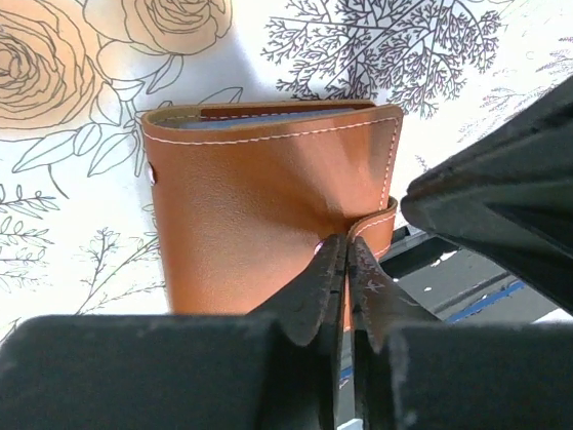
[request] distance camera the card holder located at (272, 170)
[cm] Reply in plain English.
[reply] Maybe 12.9 cm.
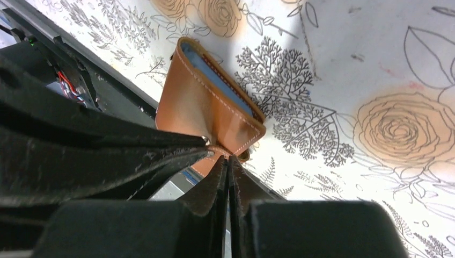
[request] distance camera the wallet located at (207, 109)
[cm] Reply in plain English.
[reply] Maybe 14.9 cm.
